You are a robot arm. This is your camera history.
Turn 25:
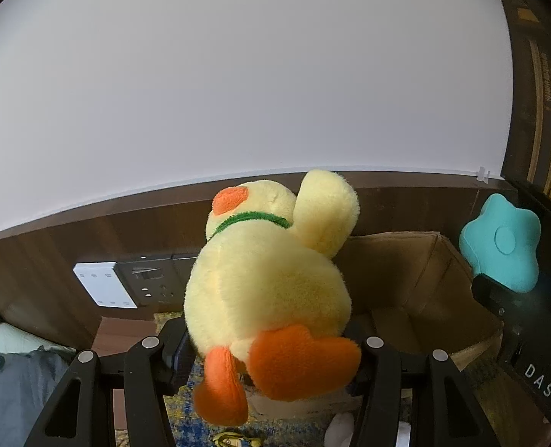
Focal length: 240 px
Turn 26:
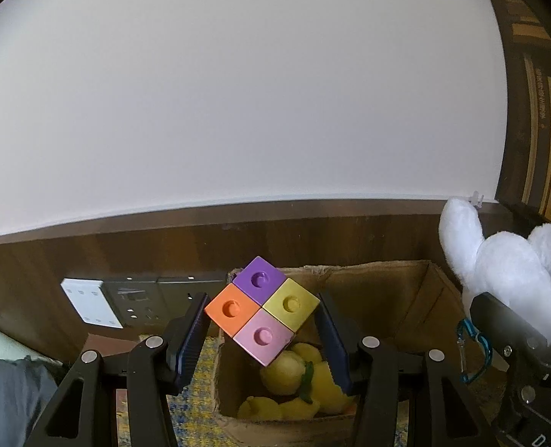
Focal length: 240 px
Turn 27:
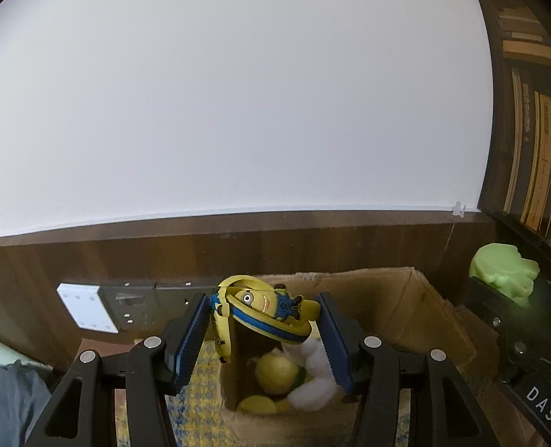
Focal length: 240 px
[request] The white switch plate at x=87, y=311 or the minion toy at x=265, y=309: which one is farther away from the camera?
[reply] the white switch plate
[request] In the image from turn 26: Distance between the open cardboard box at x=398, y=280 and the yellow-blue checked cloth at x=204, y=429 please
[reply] 11.4 inches
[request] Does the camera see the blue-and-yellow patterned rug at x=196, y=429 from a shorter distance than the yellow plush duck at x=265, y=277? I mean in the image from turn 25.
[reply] no
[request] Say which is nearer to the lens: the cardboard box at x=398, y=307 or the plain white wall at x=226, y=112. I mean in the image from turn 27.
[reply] the plain white wall
